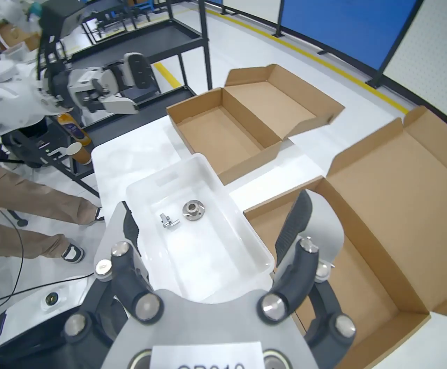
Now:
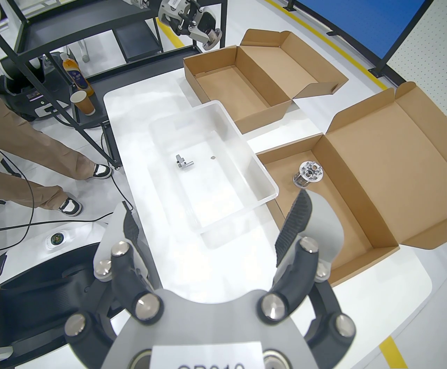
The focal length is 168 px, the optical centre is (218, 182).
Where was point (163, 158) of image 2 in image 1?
[148, 217]
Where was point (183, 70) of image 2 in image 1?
[168, 117]
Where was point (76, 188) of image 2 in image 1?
[78, 234]
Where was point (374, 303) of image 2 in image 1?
out of view
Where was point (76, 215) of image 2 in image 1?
[76, 262]
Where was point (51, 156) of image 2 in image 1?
[51, 206]
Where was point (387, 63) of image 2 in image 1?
[384, 73]
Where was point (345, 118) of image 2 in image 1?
[348, 158]
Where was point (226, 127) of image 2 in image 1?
[212, 178]
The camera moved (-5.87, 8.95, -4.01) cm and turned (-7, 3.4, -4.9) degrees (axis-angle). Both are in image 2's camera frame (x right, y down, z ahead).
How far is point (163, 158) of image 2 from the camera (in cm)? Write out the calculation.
Same point in image 1: (148, 217)
Lens distortion: small
Without the rotation = (148, 217) rotated by (7, -3.4, 4.9) degrees = (135, 190)
Parallax in y = 190 − 158 = 32 px
Pixels from centre = 190 − 182 = 8 px
Depth = (focal length × move down − pixels from centre × move ahead) / parallax = (168 × 8.95 − 8 × (-4.01)) / 32 = (1503.6 − (-32.08)) / 32 = 1535.68 / 32 = 48.0 cm
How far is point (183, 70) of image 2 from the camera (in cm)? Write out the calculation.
Same point in image 1: (168, 117)
Lens distortion: too large to triangulate
Depth by eye ≈ 61.7 cm
